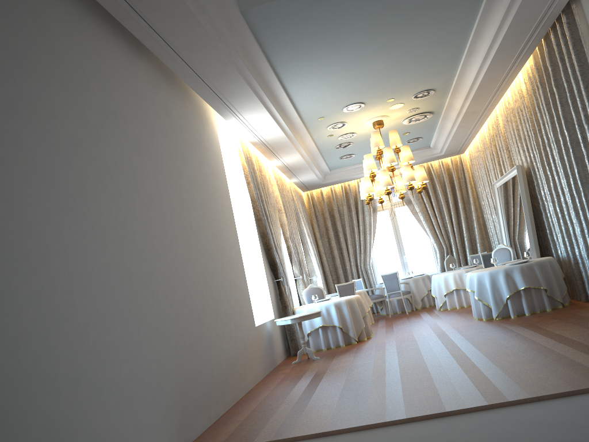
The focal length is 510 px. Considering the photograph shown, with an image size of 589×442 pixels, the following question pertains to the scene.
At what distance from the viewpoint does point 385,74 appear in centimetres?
837

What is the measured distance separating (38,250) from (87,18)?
99.5 inches

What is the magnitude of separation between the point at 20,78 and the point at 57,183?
756 mm

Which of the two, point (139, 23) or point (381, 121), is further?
point (381, 121)

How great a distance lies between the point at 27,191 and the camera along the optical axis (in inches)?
132

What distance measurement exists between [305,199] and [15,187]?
42.8 feet

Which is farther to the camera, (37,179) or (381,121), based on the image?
(381,121)

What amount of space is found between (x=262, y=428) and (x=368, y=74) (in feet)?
18.7

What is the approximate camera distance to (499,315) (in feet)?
28.3

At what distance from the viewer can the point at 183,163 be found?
6.41 metres

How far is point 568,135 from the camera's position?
7.61m

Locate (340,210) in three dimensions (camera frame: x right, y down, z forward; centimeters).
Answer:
(144, -33, 1588)

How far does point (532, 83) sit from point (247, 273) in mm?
6024

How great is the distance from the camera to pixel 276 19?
5979 mm

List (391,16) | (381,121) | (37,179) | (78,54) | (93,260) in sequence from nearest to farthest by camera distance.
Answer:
(37,179) → (93,260) → (78,54) → (391,16) → (381,121)

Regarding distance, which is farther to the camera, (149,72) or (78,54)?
(149,72)

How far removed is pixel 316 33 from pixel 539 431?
16.7 feet

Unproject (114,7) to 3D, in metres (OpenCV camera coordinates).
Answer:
(-1.65, -1.95, 4.67)

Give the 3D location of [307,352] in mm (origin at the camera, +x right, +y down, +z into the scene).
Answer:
(218, 2210, 8576)

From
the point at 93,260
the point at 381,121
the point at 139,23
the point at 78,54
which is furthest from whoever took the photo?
the point at 381,121

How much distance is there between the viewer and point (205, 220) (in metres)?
6.73

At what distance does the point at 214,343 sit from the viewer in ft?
19.9

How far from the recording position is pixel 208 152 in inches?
299
